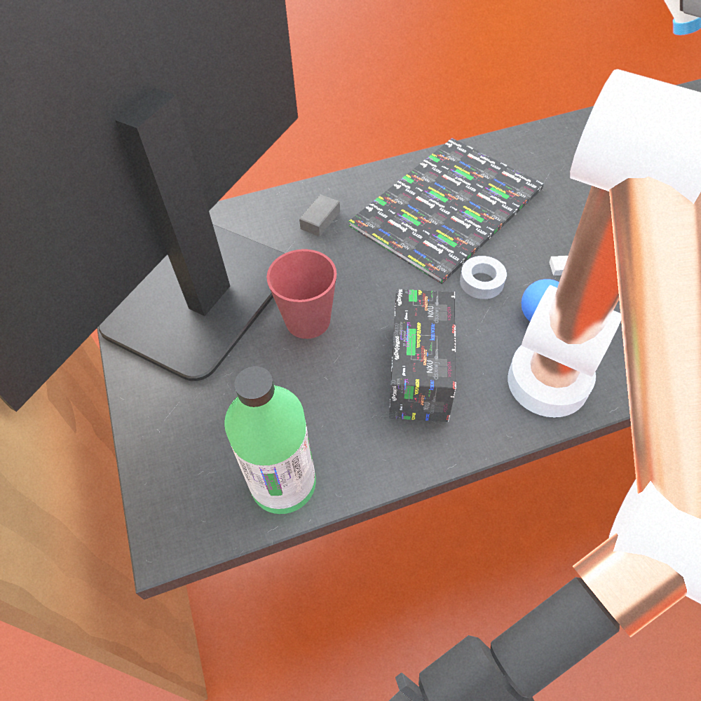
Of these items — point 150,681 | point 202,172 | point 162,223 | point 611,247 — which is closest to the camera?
point 611,247

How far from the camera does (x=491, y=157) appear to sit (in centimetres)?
93.8

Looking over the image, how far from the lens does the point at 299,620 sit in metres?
1.156

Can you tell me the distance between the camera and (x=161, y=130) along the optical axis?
57.3cm

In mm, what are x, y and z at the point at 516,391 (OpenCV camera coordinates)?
(184, 45, 686)

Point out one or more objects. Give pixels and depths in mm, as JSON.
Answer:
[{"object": "book", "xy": [446, 209], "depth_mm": 863}, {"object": "block", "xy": [320, 215], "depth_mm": 845}]

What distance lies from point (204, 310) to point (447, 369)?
31.3cm

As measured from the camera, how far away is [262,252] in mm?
826

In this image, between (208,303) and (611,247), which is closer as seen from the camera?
(611,247)

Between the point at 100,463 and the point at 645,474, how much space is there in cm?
71.9

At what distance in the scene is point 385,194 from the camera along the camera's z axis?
88.4 cm

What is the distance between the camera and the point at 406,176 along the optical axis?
0.904m

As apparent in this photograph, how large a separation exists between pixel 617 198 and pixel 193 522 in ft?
1.599

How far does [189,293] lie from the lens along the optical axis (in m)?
0.740

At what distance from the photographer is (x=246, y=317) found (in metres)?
0.764

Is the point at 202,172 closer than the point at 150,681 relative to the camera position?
Yes

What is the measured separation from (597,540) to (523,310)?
704 mm

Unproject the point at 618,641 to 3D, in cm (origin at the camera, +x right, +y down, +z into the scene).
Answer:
(48.5, 52.7, 112.2)
